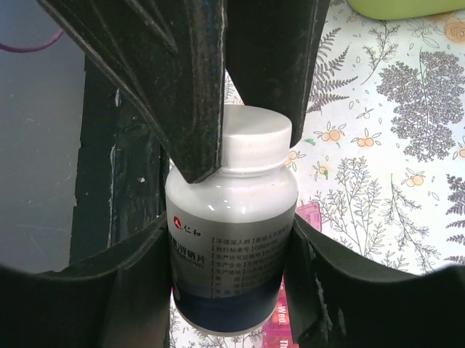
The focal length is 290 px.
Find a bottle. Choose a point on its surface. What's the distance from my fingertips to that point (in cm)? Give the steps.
Where the fingertips would meet: pixel (230, 213), depth: about 14.9 cm
Bottle: pixel (229, 220), depth: about 9.0 cm
Ahead = object depth - fingertip depth = 9.0 - 14.9 = -5.9 cm
Right of the fingertips: about 0.0 cm
Down from the fingertips: about -0.5 cm
Straight-line distance = sqrt(ahead^2 + right^2 + down^2) = sqrt((-5.9)^2 + 0.0^2 + (-0.5)^2) = 5.9 cm
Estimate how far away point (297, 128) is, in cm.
11.2
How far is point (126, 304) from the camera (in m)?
0.07
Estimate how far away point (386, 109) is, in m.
0.31
